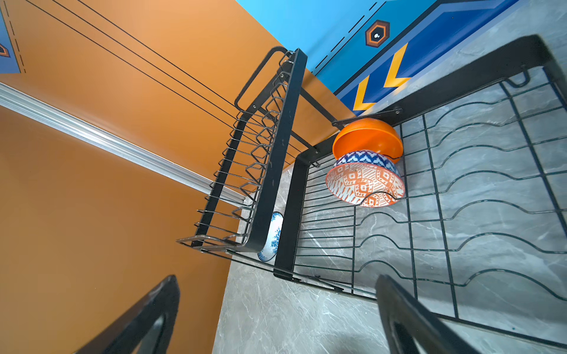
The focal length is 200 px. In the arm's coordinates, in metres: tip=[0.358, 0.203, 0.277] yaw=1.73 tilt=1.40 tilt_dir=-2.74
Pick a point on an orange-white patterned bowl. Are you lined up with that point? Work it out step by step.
Orange-white patterned bowl: pixel (363, 175)
Spot straight below the gripper: (477, 341)
Gap right in the image ≈ -0.024 m
Gap up in the image ≈ 0.225 m
Image right, in the arm's axes = (cos(yaw), sin(yaw)) = (cos(1.73), sin(1.73)) = (-0.159, 0.987)
Image up, in the arm's axes = (-sin(yaw), cos(yaw)) = (-0.987, -0.159)
Move = gap right × image right + gap up × image up = -0.024 × (-0.159, 0.987) + 0.225 × (-0.987, -0.159) = (-0.218, -0.059) m
Target = tip + move = (0.358, 0.203) + (-0.218, -0.059) = (0.140, 0.144) m
Length of the move = √((-0.218)² + (-0.059)²) = 0.226 m
Lined up (within 0.02 m)? 0.226 ≥ 0.02, so no
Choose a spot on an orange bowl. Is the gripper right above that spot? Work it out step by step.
Orange bowl: pixel (387, 142)
Spot straight below the gripper: (477, 341)
Gap right in the image ≈ 0.039 m (as if seen from straight overhead; perspective puts the point's pixel left of the landing spot)
Gap up in the image ≈ 0.244 m
Image right, in the arm's axes = (cos(yaw), sin(yaw)) = (cos(1.73), sin(1.73)) = (-0.159, 0.987)
Image up, in the arm's axes = (-sin(yaw), cos(yaw)) = (-0.987, -0.159)
Move = gap right × image right + gap up × image up = 0.039 × (-0.159, 0.987) + 0.244 × (-0.987, -0.159) = (-0.247, 0.000) m
Target = tip + move = (0.358, 0.203) + (-0.247, 0.000) = (0.111, 0.203) m
Length of the move = √((-0.247)² + 0.000²) = 0.247 m
Lined up (within 0.02 m)? 0.247 ≥ 0.02, so no
